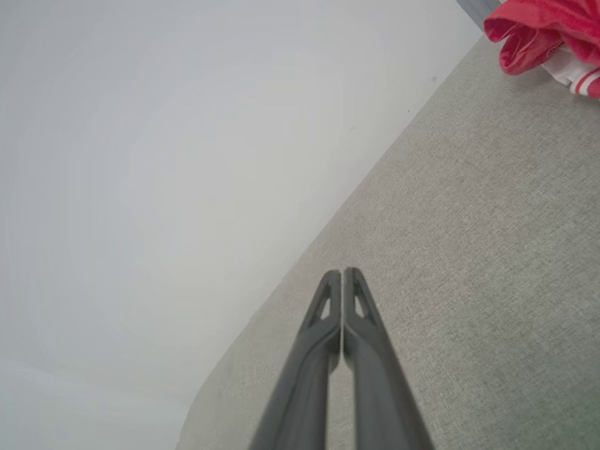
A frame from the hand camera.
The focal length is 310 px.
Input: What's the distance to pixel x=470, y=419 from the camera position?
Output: 15.0 cm or so.
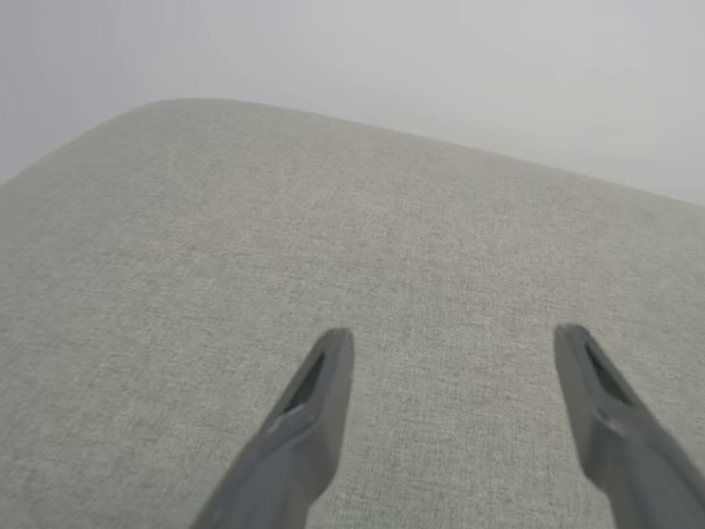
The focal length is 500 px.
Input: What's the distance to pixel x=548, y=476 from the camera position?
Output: 18.6 cm or so.
